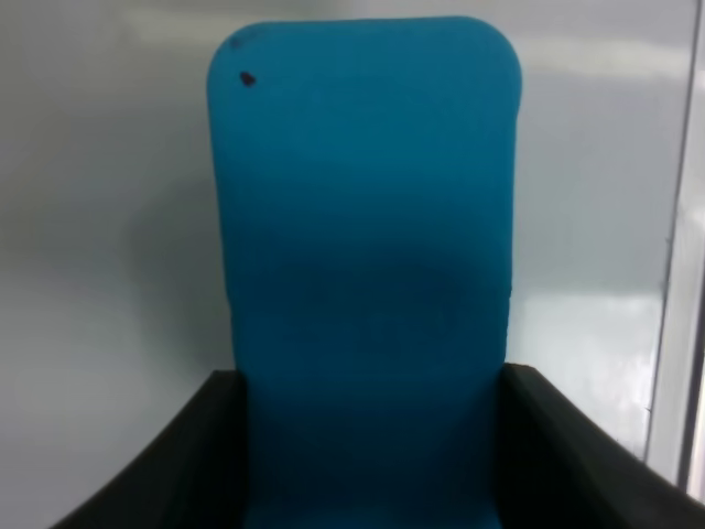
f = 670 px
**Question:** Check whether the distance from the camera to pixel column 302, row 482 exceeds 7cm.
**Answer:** Yes

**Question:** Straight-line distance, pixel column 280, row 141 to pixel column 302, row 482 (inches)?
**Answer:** Around 2in.

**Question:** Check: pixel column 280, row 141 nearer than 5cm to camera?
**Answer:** No

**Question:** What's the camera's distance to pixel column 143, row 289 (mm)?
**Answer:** Its depth is about 199mm.

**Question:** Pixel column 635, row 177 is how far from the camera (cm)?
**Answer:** 20cm from the camera.

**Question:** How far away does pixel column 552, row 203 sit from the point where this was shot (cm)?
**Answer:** I'd say 20cm.

